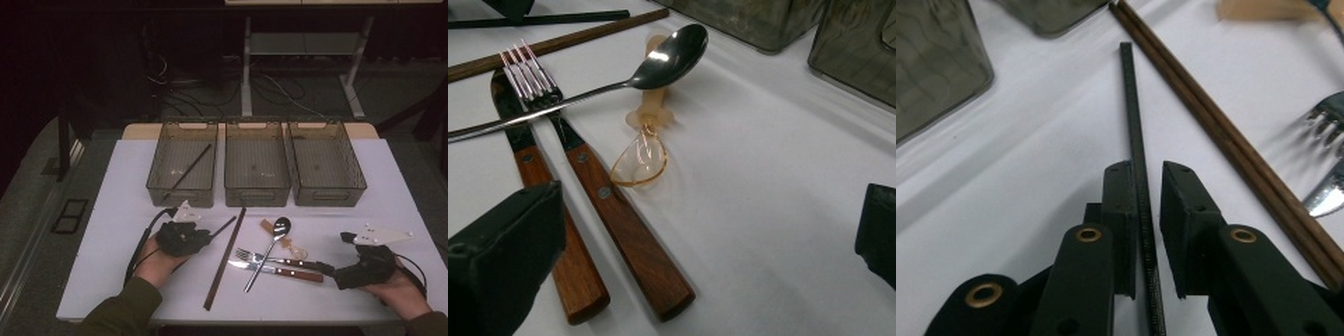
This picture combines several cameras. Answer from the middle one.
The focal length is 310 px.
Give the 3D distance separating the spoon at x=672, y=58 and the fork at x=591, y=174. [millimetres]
About 75 millimetres
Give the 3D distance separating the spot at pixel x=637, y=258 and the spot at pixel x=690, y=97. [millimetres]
About 107 millimetres
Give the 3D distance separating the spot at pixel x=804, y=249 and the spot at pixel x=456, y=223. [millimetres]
About 161 millimetres
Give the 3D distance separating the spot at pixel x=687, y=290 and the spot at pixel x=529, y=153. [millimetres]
About 109 millimetres
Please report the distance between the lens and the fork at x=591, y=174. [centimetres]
About 15.0 centimetres
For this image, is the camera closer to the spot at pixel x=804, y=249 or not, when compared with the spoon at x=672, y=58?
Yes
